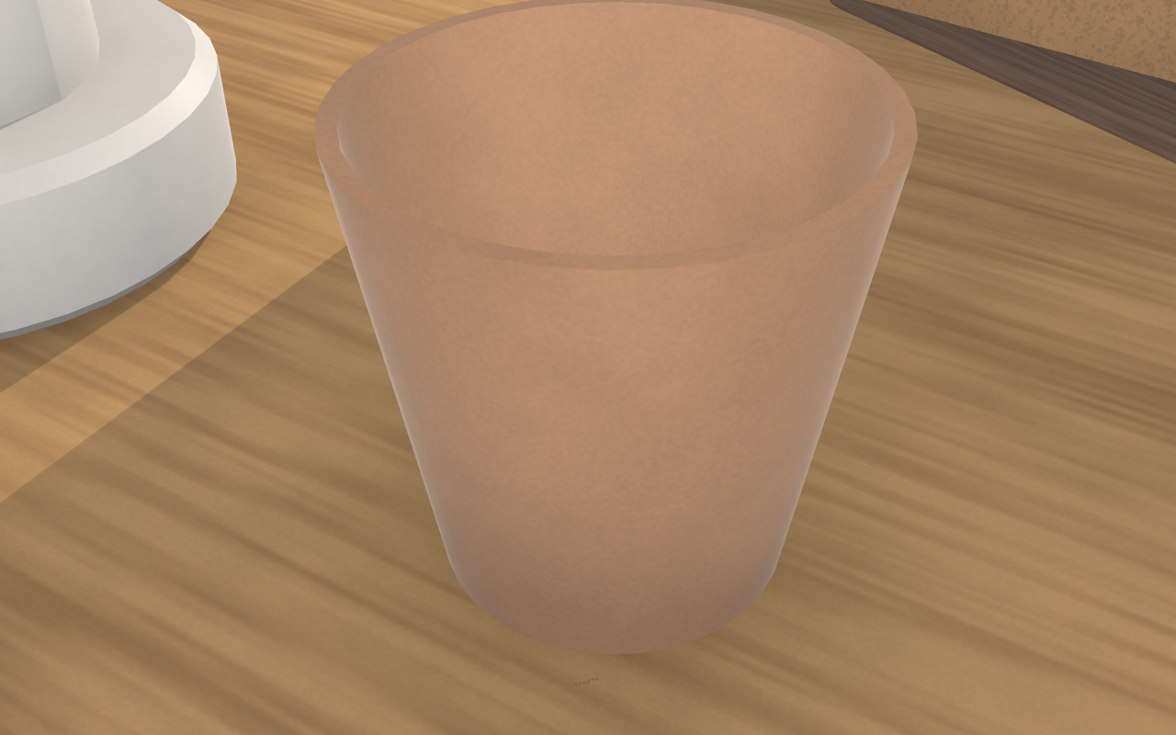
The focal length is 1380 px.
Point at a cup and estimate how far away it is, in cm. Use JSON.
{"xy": [615, 375], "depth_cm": 16.6}
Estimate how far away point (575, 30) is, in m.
0.217
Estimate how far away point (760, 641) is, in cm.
21.1
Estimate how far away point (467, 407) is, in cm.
17.8
